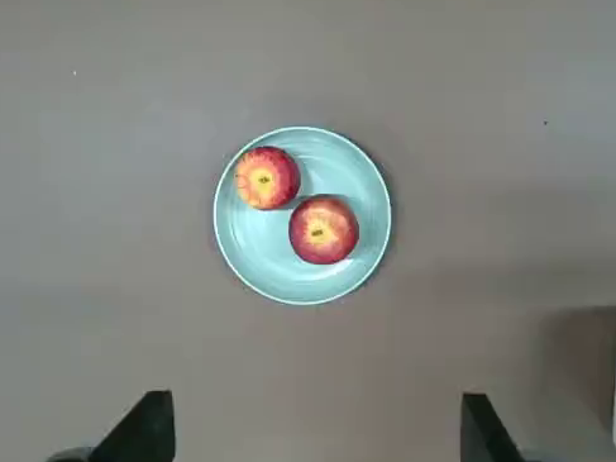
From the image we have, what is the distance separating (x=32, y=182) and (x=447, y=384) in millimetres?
556

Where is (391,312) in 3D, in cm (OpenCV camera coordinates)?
(10.0, 9.6, 57.7)

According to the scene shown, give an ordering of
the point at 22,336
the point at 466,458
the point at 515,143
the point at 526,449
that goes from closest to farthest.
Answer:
1. the point at 466,458
2. the point at 515,143
3. the point at 526,449
4. the point at 22,336

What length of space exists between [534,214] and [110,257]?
19.89 inches

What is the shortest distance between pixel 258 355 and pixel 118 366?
0.18m

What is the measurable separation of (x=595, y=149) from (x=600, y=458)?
0.37m

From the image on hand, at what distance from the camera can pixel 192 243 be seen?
59.9cm

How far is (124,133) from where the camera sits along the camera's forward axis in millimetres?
593

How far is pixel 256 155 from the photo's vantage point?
515 mm

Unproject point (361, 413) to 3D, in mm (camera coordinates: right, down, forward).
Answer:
(66, 225, 596)

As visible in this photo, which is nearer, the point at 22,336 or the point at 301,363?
the point at 301,363

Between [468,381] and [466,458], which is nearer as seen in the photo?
[466,458]

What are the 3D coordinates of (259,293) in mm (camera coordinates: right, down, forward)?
(-54, 72, 571)

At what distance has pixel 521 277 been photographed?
552 millimetres

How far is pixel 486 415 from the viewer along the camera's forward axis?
0.12 metres

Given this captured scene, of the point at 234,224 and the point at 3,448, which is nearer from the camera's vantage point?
the point at 234,224

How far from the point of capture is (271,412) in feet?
2.01

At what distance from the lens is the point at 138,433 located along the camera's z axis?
0.12 metres

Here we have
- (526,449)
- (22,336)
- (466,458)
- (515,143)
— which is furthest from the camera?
(22,336)

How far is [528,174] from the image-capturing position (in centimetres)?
53.7

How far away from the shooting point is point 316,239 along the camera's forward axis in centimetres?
51.1

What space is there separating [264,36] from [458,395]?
477 mm

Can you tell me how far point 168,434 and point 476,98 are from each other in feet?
1.64
